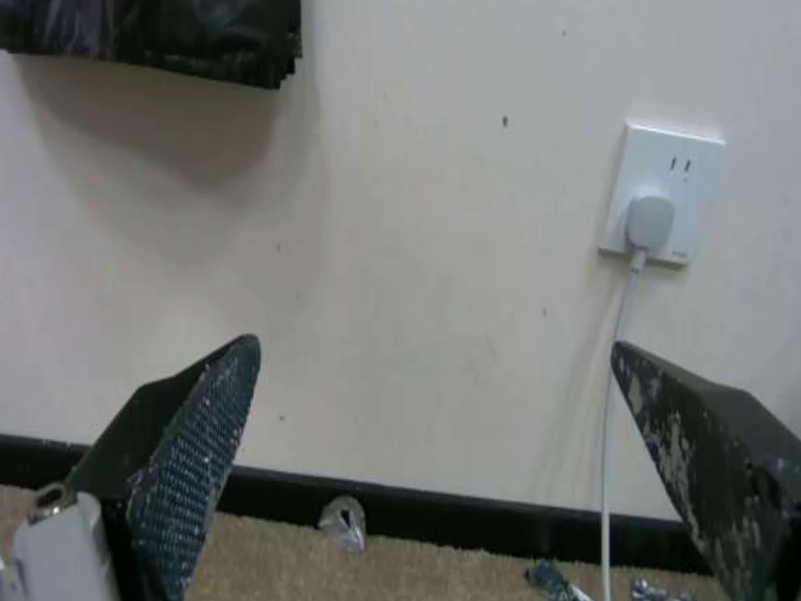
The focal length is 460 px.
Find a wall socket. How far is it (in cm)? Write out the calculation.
Location: (694, 197)
Endpoints: (614, 184), (710, 206)
Size in pixels = sqrt((710 - 614)**2 + (206 - 184)**2) = 98 px
True size ~ 11.2 cm
Depth = focal length * true size / size in pixels = 460 * 11.2 / 98 = 52.6 cm
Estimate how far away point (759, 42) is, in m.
0.435
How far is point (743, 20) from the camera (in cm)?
42.8
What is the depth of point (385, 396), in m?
0.597
